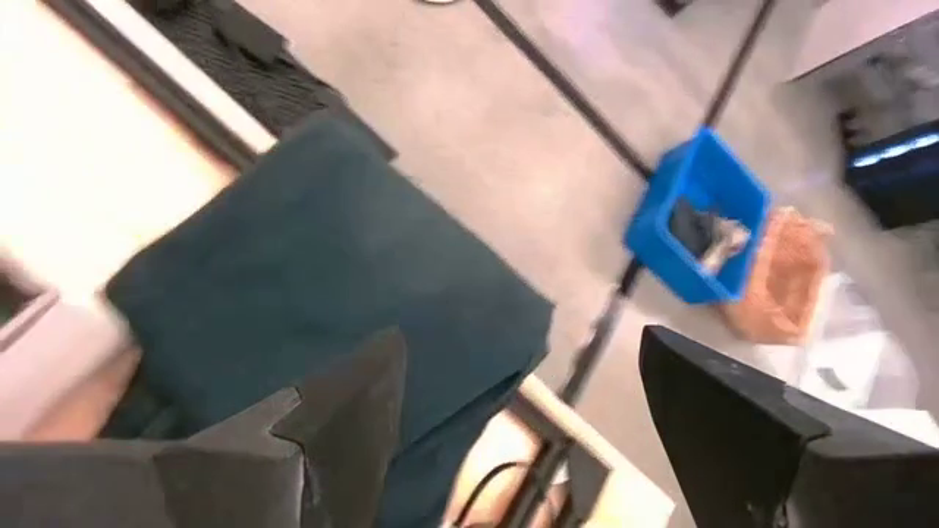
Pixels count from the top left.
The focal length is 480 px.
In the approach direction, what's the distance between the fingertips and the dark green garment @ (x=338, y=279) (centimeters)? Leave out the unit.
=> 25.0
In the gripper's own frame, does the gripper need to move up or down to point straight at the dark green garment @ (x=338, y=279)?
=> down
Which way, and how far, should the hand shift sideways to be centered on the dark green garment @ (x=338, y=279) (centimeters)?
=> left 12.0
